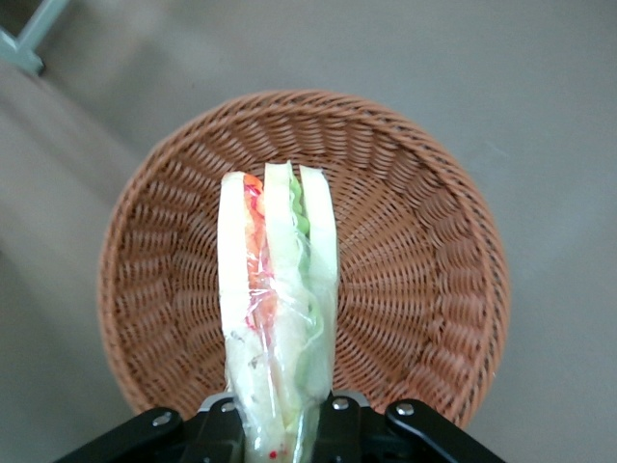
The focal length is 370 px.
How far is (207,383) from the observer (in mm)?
313

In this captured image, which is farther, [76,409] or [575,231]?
[76,409]

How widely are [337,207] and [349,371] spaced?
0.441ft

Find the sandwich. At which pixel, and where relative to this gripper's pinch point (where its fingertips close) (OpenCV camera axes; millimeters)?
[278,289], offset (1, -36, -44)

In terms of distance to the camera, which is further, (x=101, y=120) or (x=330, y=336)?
(x=101, y=120)

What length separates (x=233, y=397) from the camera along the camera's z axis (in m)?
0.11

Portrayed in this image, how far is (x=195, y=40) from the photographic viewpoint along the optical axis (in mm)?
313

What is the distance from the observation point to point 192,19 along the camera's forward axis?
0.31 metres

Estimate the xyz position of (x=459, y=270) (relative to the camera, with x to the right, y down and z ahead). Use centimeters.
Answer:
(11.0, 2.5, 27.6)

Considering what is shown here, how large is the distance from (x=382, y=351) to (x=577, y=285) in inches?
6.68

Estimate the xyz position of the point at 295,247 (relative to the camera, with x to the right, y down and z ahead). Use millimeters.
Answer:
(-5, 3, 127)

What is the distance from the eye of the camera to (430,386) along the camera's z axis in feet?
0.92

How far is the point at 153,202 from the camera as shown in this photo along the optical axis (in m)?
0.28

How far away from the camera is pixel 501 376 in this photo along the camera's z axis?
31.2 cm

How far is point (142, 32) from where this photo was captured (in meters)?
0.32

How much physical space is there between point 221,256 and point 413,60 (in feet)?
0.84

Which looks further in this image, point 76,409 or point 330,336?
point 76,409

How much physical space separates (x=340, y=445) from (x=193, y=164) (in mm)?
238
